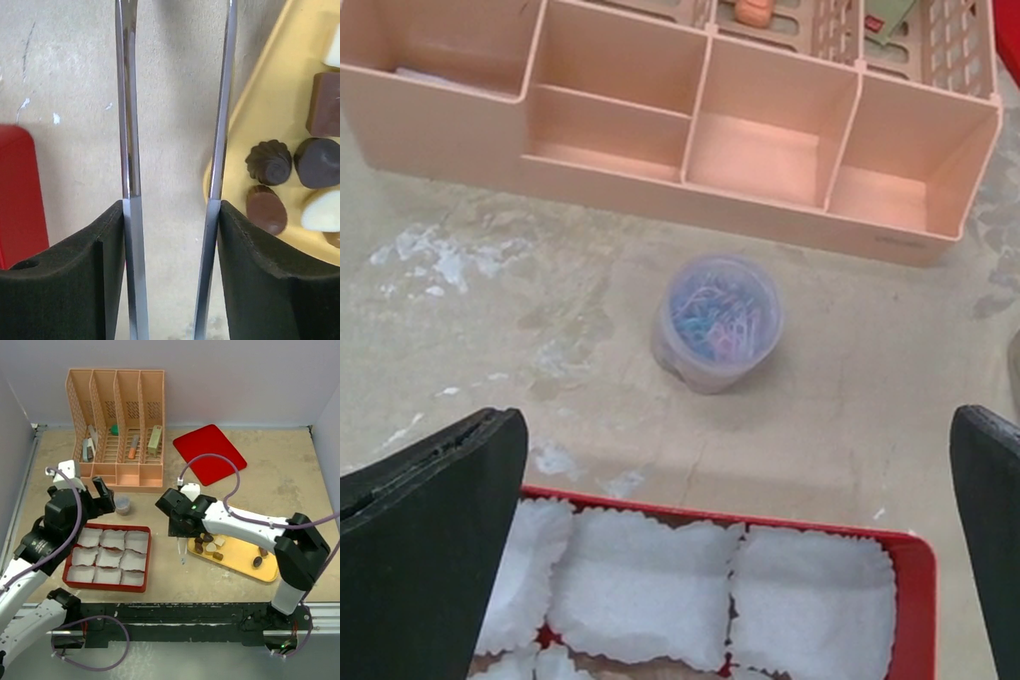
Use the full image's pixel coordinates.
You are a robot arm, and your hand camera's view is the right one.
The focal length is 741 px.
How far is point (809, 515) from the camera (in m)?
0.385
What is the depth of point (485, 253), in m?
0.386
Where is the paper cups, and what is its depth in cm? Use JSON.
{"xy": [644, 585], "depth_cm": 33.0}
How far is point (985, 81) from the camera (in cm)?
41.7
